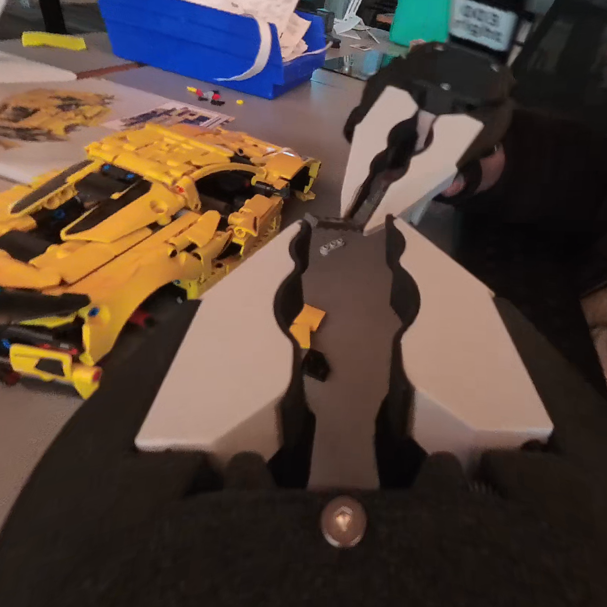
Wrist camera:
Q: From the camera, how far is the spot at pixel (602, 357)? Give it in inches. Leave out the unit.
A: 10.5
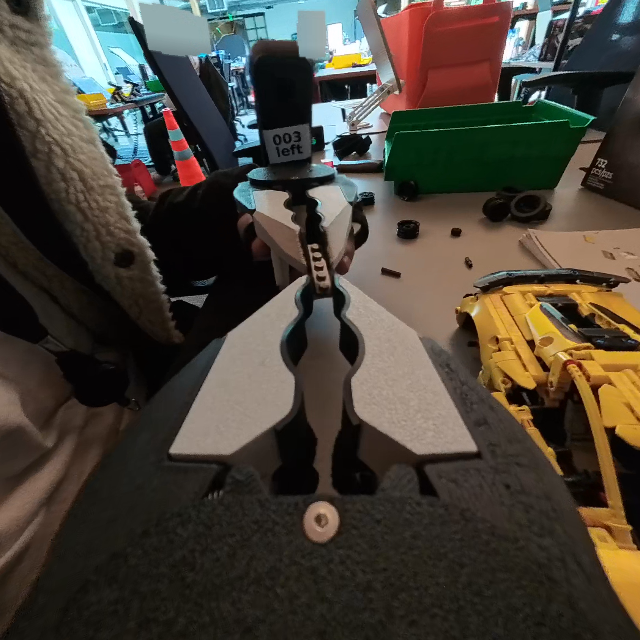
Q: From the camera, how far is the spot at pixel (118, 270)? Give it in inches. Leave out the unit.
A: 8.9
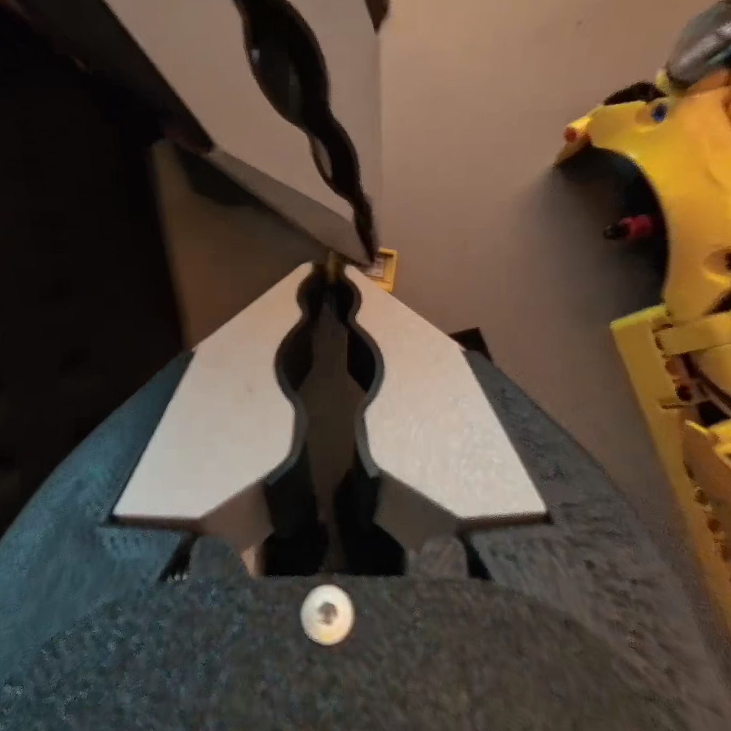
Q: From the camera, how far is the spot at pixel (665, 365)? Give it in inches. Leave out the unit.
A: 5.8
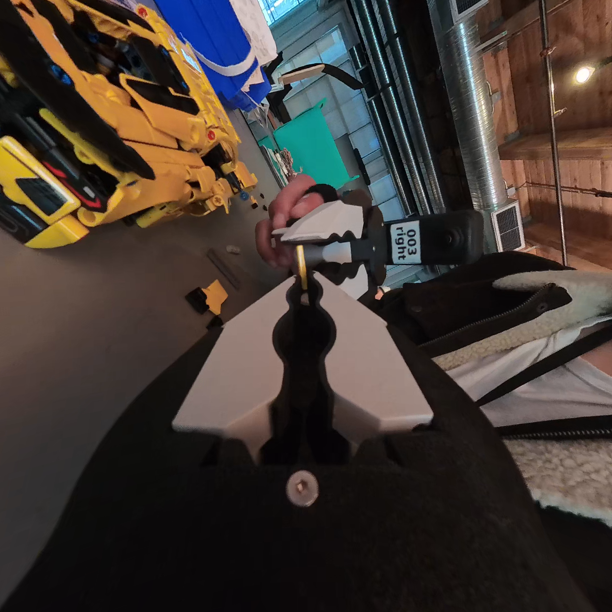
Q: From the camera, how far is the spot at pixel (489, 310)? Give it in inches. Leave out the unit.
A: 14.4
